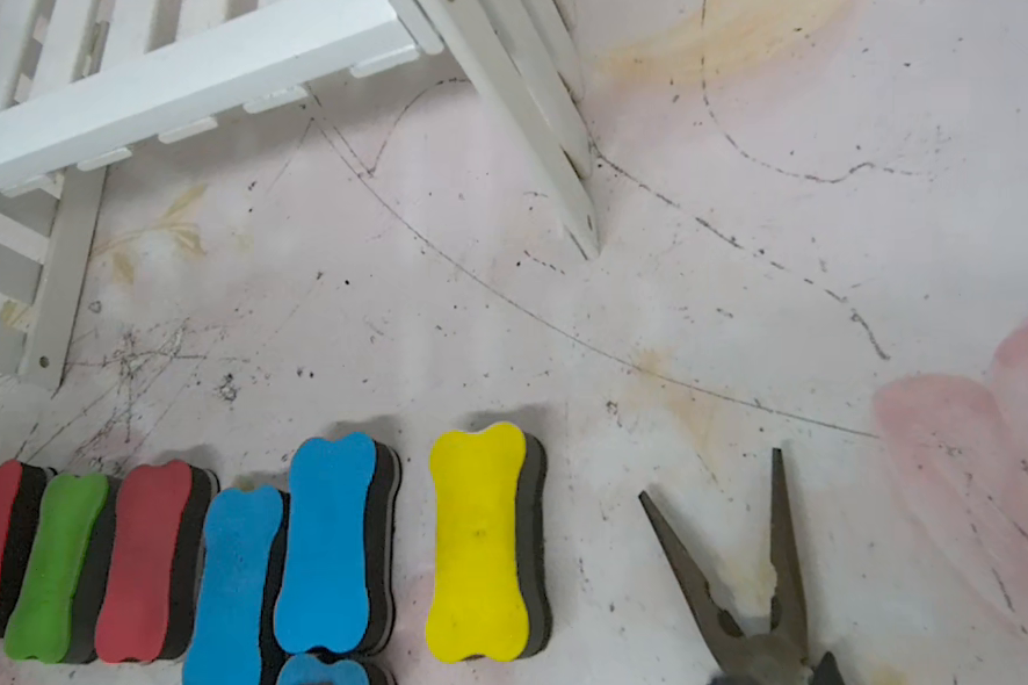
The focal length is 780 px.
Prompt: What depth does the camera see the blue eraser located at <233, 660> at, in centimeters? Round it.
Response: Around 28 centimeters.

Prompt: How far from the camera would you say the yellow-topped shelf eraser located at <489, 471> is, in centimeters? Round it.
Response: Maybe 27 centimeters.

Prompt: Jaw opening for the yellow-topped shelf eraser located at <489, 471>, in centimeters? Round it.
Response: Somewhere near 4 centimeters.

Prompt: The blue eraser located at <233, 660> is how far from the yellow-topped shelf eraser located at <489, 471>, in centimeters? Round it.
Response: They're about 11 centimeters apart.

